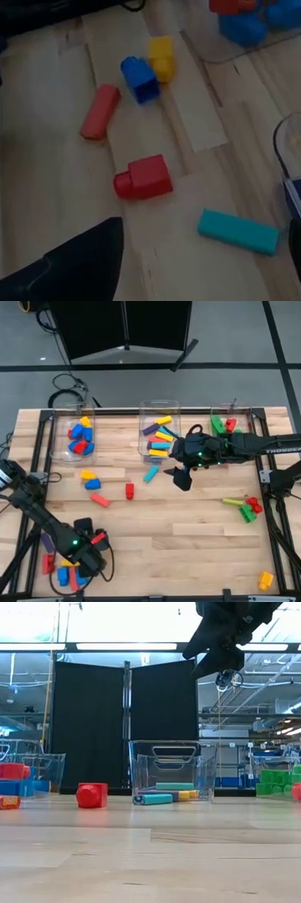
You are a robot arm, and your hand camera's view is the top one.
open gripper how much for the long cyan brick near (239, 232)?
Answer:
around 0.026 metres
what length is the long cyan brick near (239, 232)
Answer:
around 0.076 metres
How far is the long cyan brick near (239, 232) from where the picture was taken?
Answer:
around 0.304 metres
